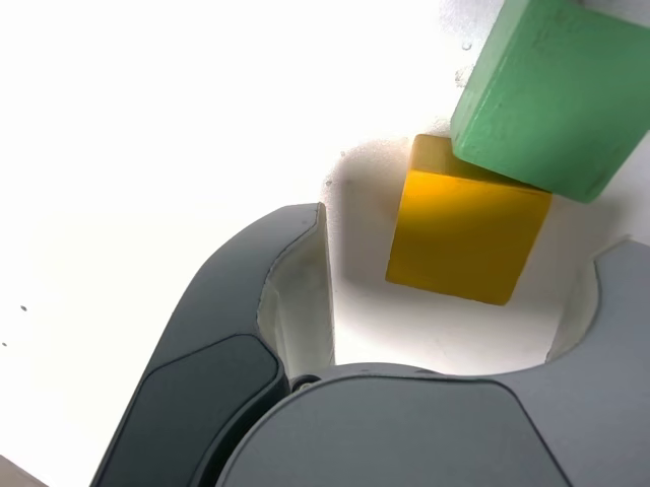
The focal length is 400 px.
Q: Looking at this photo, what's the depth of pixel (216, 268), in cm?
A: 9.4
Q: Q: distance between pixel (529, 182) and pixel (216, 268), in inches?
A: 3.4
